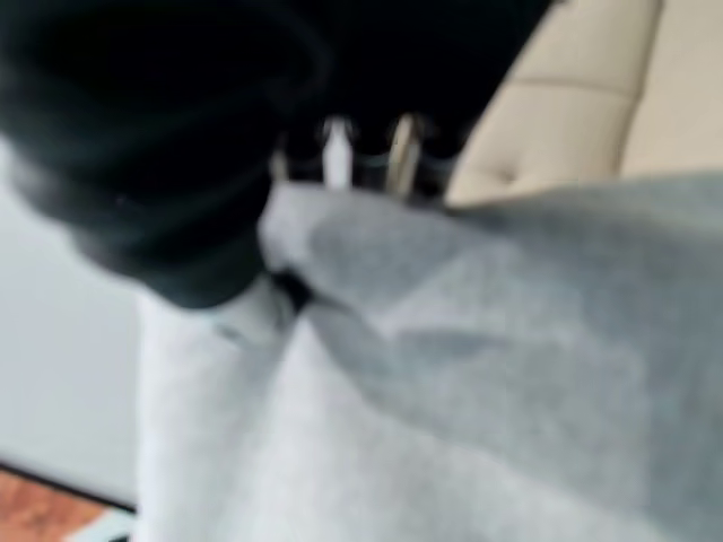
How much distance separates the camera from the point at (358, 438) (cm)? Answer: 9.0
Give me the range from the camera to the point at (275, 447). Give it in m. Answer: 0.096
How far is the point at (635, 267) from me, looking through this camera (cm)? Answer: 9.0
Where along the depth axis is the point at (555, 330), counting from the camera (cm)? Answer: 9.1
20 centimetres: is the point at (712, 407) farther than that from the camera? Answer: no
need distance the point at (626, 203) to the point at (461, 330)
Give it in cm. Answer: 5.7
